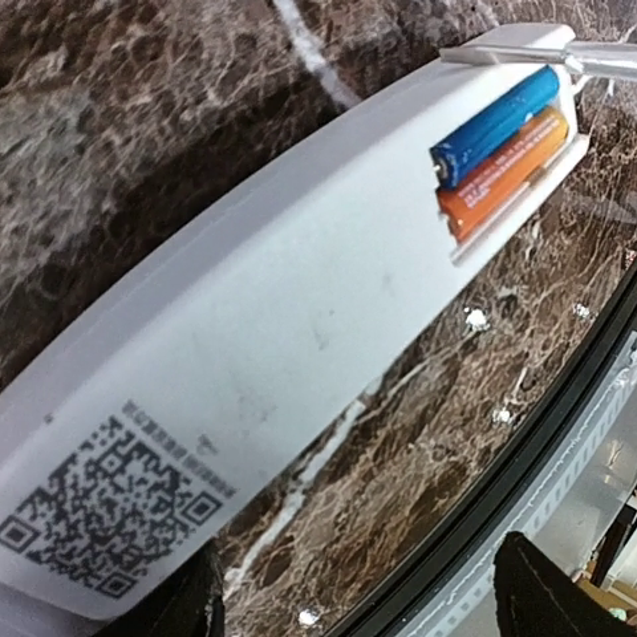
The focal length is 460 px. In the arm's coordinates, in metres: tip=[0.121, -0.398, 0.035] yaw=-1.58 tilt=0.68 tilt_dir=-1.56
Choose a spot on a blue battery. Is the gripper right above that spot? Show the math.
Blue battery: pixel (489, 129)
Spot straight below the gripper: (305, 508)
Error right in the picture ≈ 0.028 m
Error up in the picture ≈ 0.087 m
Picture right, in the arm's axes = (cos(yaw), sin(yaw)) = (cos(-1.58), sin(-1.58)) = (-0.009, -1.000)
Picture up, in the arm's axes = (-sin(yaw), cos(yaw)) = (1.000, -0.009)
Move = error right × picture right + error up × picture up = 0.028 × (-0.009, -1.000) + 0.087 × (1.000, -0.009) = (0.087, -0.029) m
Target = tip + move = (0.121, -0.398) + (0.087, -0.029) = (0.208, -0.427) m
Length of the move = √(0.087² + (-0.029)²) = 0.092 m
Lined up (within 0.02 m)? 0.092 ≥ 0.02, so no
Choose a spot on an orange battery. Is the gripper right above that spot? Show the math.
Orange battery: pixel (500, 175)
Spot straight below the gripper: (305, 508)
Error right in the picture ≈ 0.031 m
Error up in the picture ≈ 0.079 m
Picture right, in the arm's axes = (cos(yaw), sin(yaw)) = (cos(-1.58), sin(-1.58)) = (-0.009, -1.000)
Picture up, in the arm's axes = (-sin(yaw), cos(yaw)) = (1.000, -0.009)
Move = error right × picture right + error up × picture up = 0.031 × (-0.009, -1.000) + 0.079 × (1.000, -0.009) = (0.079, -0.032) m
Target = tip + move = (0.121, -0.398) + (0.079, -0.032) = (0.200, -0.430) m
Length of the move = √(0.079² + (-0.032)²) = 0.085 m
Lined up (within 0.02 m)? 0.085 ≥ 0.02, so no
